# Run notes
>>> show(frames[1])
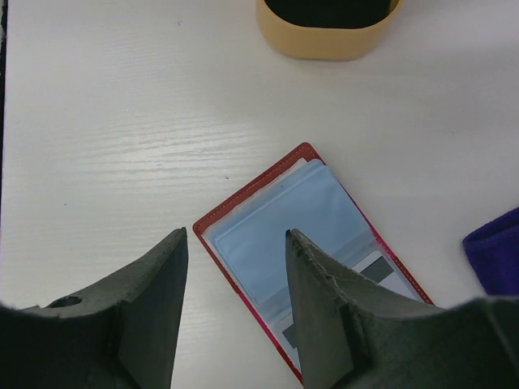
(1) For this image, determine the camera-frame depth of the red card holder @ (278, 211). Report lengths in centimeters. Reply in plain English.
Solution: About 24.3 cm from the camera.
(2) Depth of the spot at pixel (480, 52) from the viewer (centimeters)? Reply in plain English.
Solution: Somewhere near 27.9 cm.
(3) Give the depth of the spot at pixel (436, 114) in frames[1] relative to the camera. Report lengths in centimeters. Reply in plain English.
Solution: Its depth is about 26.9 cm.
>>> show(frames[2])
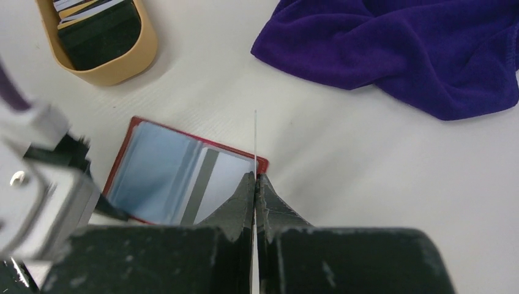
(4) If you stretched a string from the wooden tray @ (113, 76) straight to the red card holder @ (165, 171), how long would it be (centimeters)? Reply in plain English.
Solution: I get 12.0 cm.
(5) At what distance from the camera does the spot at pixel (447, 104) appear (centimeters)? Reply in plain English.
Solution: Looks like 26.0 cm.
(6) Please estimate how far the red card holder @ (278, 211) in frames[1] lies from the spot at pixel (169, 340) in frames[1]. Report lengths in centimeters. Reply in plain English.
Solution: I'd say 14.5 cm.
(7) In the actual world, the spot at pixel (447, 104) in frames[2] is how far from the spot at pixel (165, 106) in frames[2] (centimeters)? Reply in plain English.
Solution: I'd say 29.5 cm.
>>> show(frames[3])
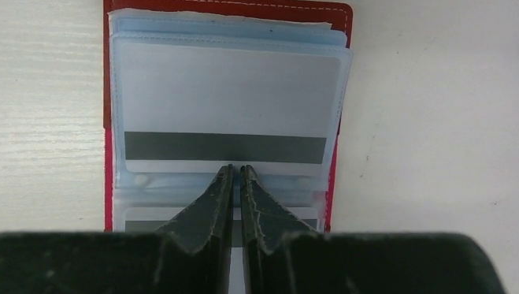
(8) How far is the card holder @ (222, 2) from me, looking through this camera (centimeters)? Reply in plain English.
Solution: It's 14.1 cm away.
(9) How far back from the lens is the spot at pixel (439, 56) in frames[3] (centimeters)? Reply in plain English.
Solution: 16.4 cm or so.
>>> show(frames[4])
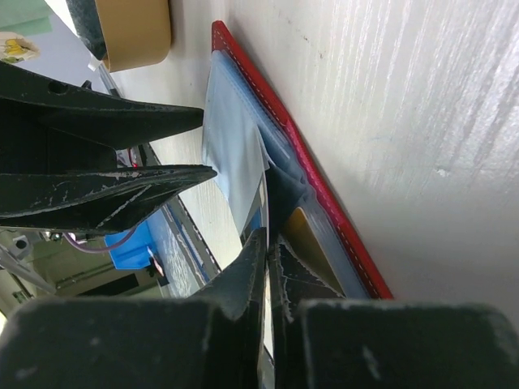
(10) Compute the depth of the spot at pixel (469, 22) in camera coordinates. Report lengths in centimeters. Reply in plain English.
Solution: About 6.5 cm from the camera.
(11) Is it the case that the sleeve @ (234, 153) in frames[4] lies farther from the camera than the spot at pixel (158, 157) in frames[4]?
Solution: no
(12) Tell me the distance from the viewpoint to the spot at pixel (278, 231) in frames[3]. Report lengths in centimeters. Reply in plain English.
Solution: 8.0 cm or so.
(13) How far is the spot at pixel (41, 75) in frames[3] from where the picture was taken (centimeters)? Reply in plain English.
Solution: Estimated at 13.2 cm.
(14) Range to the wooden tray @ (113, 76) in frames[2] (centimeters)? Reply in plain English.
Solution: The depth is 28.9 cm.
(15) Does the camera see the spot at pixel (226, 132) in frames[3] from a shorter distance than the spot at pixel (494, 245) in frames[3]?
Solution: yes
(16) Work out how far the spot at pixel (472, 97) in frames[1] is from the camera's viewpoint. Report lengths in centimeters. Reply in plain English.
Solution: About 27.3 cm from the camera.
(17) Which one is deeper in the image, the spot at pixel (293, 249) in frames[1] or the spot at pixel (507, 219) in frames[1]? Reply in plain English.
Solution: Probably the spot at pixel (507, 219) in frames[1].
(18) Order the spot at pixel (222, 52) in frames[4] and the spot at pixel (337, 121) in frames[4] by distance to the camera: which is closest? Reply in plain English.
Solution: The spot at pixel (337, 121) in frames[4] is closest.
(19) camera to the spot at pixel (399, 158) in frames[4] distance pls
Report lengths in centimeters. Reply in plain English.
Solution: It's about 9.1 cm away.
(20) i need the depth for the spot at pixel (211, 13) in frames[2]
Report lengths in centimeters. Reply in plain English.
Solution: Close to 32.0 cm.
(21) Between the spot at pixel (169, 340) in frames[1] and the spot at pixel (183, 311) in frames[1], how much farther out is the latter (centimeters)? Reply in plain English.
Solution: The spot at pixel (183, 311) in frames[1] is farther by 13.3 cm.
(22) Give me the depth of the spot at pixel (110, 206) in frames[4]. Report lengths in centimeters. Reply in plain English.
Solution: I'd estimate 20.9 cm.
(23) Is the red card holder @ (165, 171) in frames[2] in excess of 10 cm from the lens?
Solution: yes
